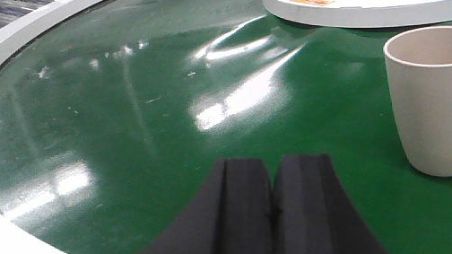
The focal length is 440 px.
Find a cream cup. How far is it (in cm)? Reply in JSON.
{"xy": [439, 101], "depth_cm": 30.7}
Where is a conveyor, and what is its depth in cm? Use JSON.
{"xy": [174, 88], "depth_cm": 59.2}
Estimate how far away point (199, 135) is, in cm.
46.8
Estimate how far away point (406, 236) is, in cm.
30.1
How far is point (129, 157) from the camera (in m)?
0.455
